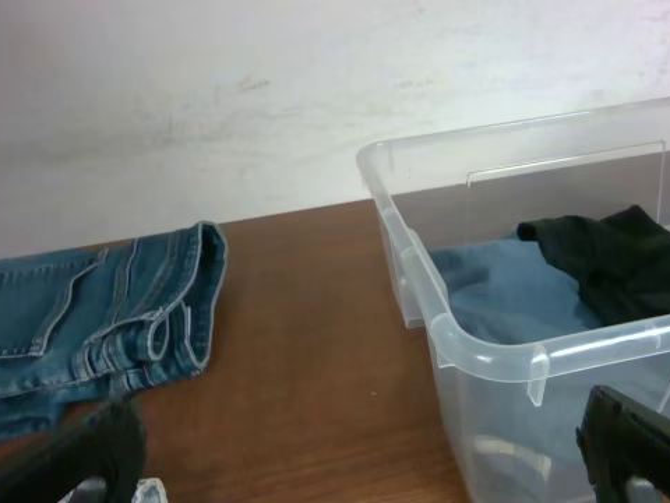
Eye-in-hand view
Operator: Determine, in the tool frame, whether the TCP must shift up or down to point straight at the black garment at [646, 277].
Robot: Down.
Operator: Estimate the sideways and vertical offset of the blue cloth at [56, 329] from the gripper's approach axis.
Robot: Left 0.255 metres; down 0.146 metres.
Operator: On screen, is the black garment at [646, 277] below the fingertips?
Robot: No.
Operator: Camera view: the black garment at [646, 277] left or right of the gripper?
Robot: Right.
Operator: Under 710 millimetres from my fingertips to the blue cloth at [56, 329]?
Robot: Yes.
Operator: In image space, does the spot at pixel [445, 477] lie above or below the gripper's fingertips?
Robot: Below.
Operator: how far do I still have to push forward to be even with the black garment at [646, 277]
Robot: ~0.214 metres.
